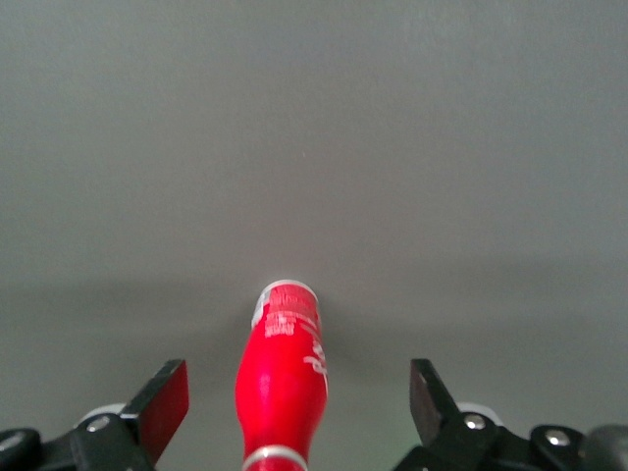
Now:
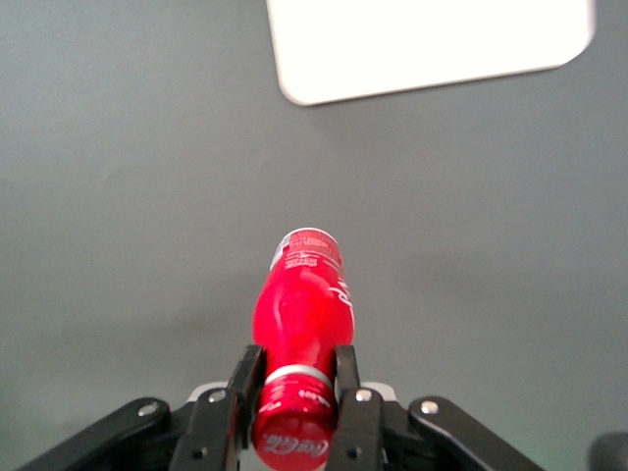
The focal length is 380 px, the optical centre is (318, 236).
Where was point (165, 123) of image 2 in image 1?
out of view
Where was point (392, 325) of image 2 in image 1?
[449, 297]
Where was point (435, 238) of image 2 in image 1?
[535, 156]
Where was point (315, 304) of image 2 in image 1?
moved
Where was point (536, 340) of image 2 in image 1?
out of view
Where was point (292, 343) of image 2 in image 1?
moved
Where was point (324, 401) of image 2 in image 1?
moved
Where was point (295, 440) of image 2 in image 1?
moved
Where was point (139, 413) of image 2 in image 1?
on the gripper
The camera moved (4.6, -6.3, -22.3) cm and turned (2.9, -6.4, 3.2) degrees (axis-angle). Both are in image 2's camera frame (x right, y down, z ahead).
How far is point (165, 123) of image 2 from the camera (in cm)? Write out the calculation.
In image 1: out of view, so can't triangulate
Depth by eye ≈ 48.6 cm
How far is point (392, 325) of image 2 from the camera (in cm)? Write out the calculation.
In image 1: (449, 297)
Lens distortion: small
With the camera's turn undone = (449, 297) rotated by (-2.9, 6.4, -3.2) degrees = (504, 311)
Parallax in x = 504 - 392 = 112 px
Pixels from centre = 504 - 318 = 186 px
Depth = (focal length * move right - pixels from centre * move ahead) / parallax = (380 * 4.6 - 186 * (-22.3)) / 112 = (1748 - (-4147.8)) / 112 = 5895.8 / 112 = 52.6 cm
